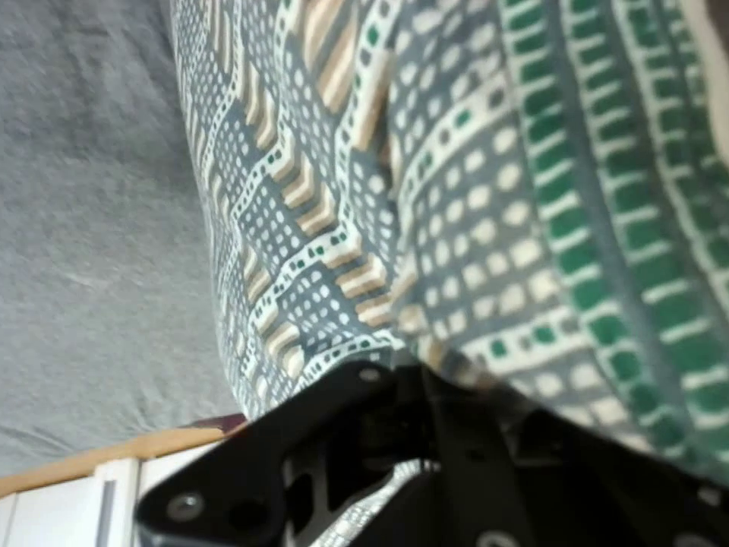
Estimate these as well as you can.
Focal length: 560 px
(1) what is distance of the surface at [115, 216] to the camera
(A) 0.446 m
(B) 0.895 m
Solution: (B)
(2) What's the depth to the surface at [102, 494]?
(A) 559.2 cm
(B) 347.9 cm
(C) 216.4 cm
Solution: (C)
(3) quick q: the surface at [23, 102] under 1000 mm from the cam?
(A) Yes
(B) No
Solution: (A)
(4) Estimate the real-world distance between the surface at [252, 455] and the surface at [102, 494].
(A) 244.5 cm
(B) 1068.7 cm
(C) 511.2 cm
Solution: (A)
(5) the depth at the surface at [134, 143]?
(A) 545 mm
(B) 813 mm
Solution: (B)
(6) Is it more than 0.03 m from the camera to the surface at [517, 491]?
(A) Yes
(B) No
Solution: (A)
